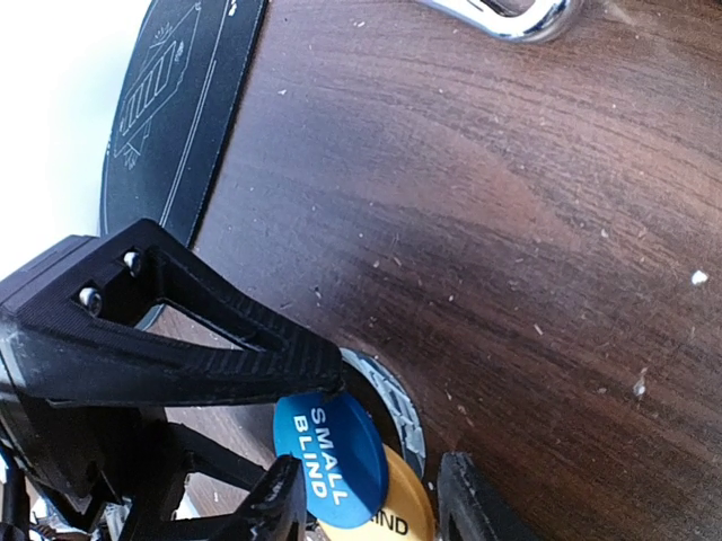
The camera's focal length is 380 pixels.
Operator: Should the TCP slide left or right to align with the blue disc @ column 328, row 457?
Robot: left
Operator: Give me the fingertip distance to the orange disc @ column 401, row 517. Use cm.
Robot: 1.5 cm
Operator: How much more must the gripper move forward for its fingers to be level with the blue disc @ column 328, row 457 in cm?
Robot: 0.8 cm
